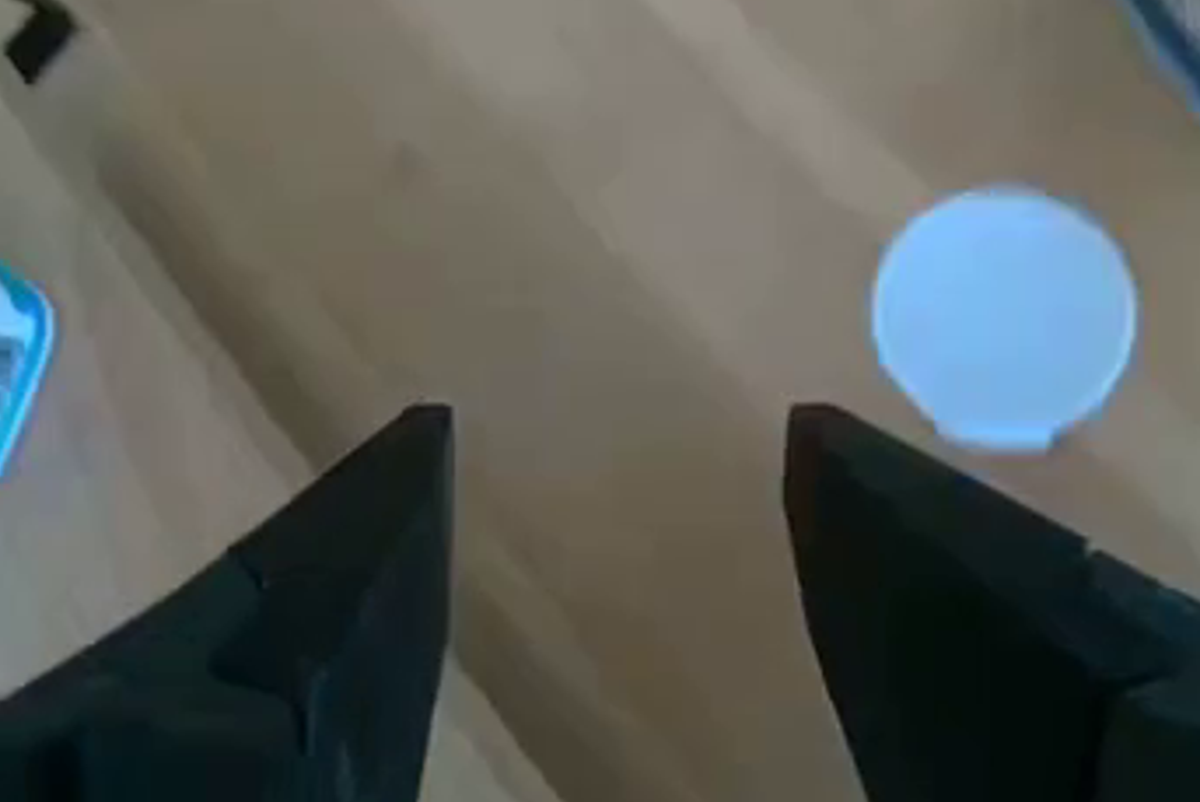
- Any idea how wide the white cap at <1005, 281> is?
- Approx. 0.026 metres
